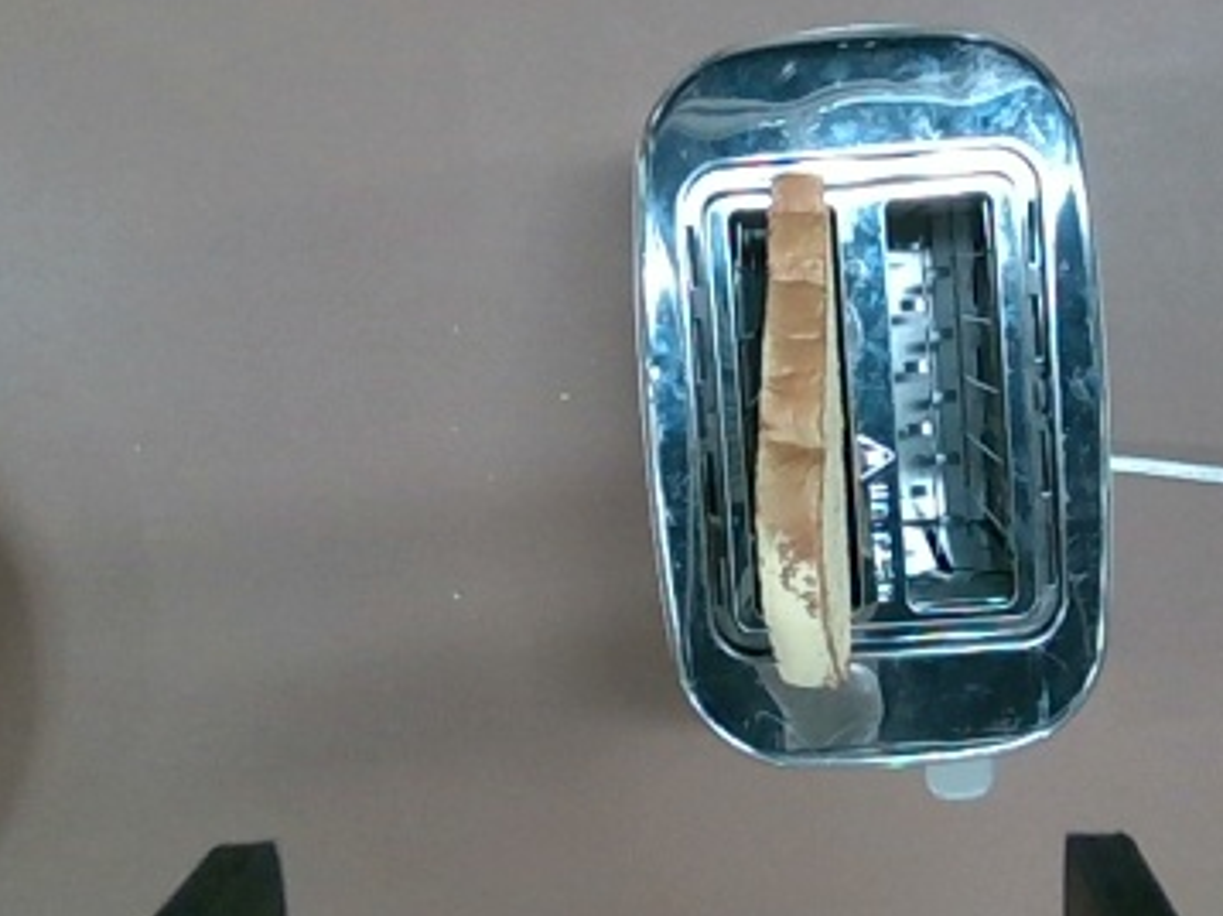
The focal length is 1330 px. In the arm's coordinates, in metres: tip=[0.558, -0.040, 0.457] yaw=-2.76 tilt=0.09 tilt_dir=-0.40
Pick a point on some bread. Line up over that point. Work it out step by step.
Bread: at (804, 562)
Where the gripper would land: (761, 561)
Error right in the picture ≈ 0.012 m
Error up in the picture ≈ 0.001 m
Picture right, in the arm's axes = (cos(yaw), sin(yaw)) = (cos(-2.76), sin(-2.76)) = (-0.928, -0.372)
Picture up, in the arm's axes = (-sin(yaw), cos(yaw)) = (0.372, -0.928)
Move = error right * picture right + error up * picture up = 0.012 * (-0.928, -0.372) + 0.001 * (0.372, -0.928) = (-0.011, -0.005) m
Goal = tip + move = (0.558, -0.040) + (-0.011, -0.005) = (0.547, -0.045) m
Length of the move = sqrt((-0.011)^2 + (-0.005)^2) = 0.012 m
Lined up before moving (within 0.02 m)? 0.012 < 0.02, so yes
